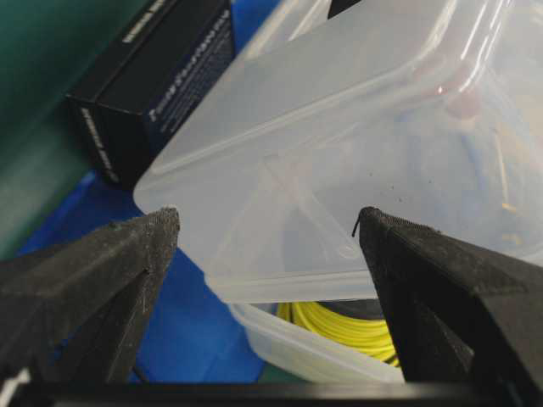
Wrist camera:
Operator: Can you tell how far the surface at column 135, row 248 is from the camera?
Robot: Looks like 129 mm.
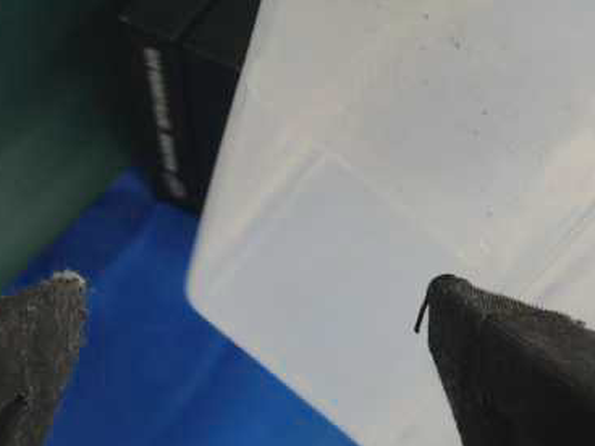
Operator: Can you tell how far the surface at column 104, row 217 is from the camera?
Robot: Looks like 373 mm.
